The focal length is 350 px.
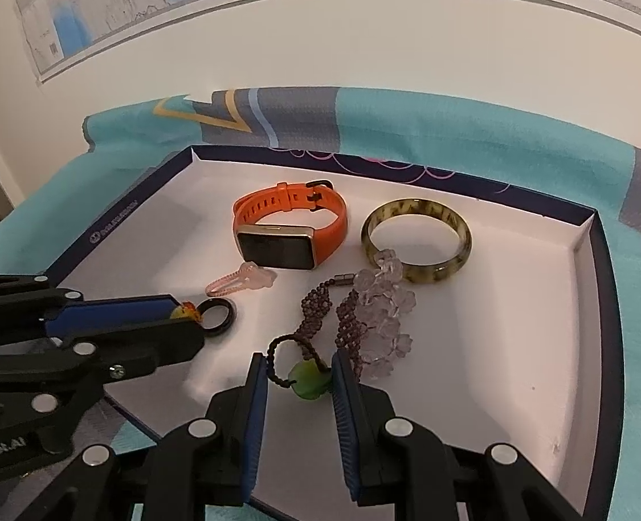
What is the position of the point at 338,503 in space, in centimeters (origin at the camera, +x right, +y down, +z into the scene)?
(0.8, 8.6, 10.3)

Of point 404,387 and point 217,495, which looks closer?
point 217,495

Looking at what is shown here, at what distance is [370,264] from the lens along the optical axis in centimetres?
18.4

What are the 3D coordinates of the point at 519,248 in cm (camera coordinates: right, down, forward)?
(11.5, -0.8, 17.8)

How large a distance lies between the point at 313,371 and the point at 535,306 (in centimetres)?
11.7

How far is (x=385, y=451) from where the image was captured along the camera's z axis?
0.073m

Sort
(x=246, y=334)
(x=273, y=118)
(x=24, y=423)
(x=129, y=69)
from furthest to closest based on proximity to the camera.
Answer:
(x=129, y=69)
(x=273, y=118)
(x=246, y=334)
(x=24, y=423)

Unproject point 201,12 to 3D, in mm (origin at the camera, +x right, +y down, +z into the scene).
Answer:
(-115, -256, 275)

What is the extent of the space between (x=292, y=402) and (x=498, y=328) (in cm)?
10.0

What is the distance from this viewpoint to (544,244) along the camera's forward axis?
0.177 meters

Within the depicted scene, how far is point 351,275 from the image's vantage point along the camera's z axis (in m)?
0.176

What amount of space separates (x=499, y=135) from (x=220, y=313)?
232 millimetres

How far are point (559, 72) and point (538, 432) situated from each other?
242 millimetres

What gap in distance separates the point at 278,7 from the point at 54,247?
296 mm

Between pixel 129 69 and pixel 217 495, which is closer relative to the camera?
pixel 217 495

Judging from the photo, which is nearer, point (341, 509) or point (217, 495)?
point (217, 495)

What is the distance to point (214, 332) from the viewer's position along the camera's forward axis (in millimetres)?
161

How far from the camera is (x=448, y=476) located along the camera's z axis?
60 mm

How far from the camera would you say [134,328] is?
108mm

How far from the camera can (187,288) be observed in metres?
0.188

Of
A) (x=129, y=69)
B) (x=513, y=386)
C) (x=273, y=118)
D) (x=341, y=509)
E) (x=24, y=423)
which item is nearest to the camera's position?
(x=24, y=423)

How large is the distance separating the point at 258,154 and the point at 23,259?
0.253 m

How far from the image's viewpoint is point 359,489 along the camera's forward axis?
64 mm
